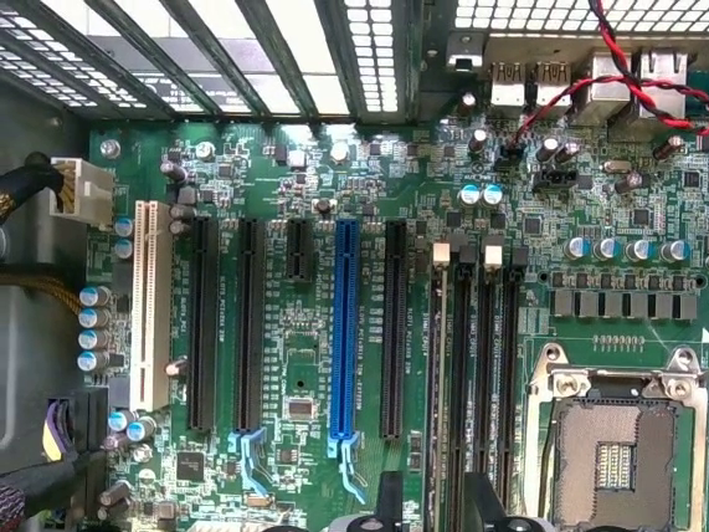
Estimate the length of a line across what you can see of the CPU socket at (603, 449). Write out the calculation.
Real size: about 7.7 cm
Edge pixels: (525, 447), (705, 452)
Size in the image = sqrt((705 - 525)^2 + (452 - 447)^2) = 180 px
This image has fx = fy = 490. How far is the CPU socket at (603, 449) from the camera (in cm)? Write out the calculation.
Distance = focal length * real size / size in the image = 490 * 7.7 / 180 = 21.0 cm
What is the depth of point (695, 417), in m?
0.21
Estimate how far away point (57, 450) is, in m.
0.17
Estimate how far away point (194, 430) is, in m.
0.21
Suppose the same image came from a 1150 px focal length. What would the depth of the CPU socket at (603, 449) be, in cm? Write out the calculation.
Distance = focal length * real size / size in the image = 1150 * 7.7 / 180 = 49.2 cm
